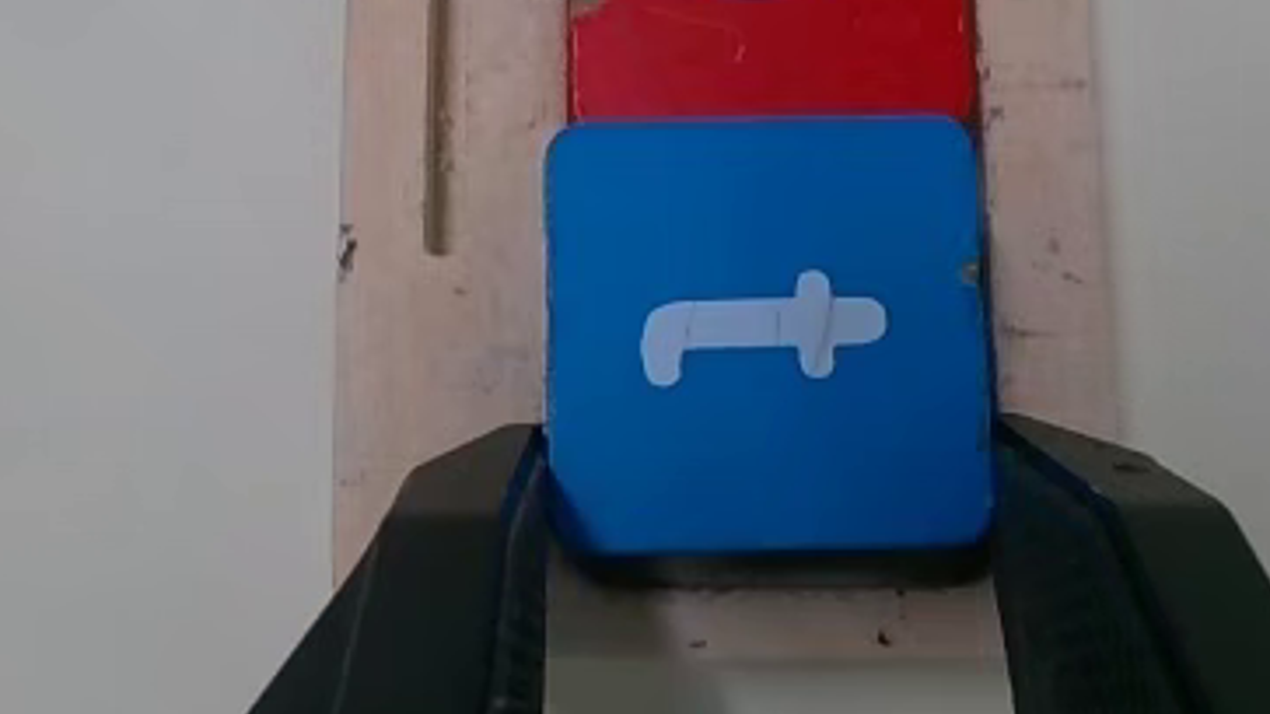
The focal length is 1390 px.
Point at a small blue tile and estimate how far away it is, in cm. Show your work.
Pixel: (767, 330)
Endpoints: (550, 340), (983, 332)
Size in the image = sqrt((983 - 550)^2 + (340 - 332)^2) = 433 px
Actual size ≈ 3.2 cm
Distance = focal length * actual size / size in the image = 1390 * 3.2 / 433 = 10.3 cm
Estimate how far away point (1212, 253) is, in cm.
11.8
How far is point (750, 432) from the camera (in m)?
0.098
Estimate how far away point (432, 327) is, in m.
0.118
